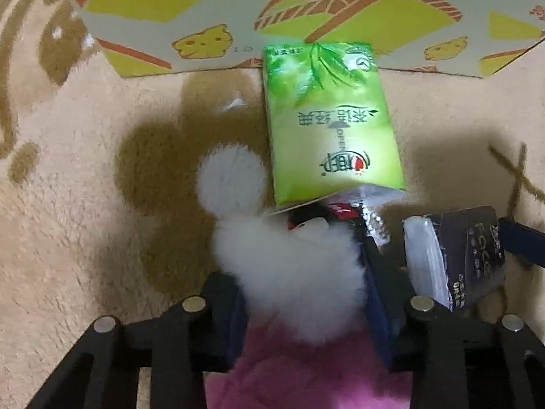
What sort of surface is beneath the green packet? A fuzzy beige cloth with brown patterns
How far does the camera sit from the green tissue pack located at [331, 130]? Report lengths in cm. 12.0
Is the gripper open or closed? The gripper is open, with its fingers spread apart.
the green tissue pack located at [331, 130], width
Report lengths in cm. 5.1
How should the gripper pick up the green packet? Gently, without crushing it
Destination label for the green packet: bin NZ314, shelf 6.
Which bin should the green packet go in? Bin NZ314
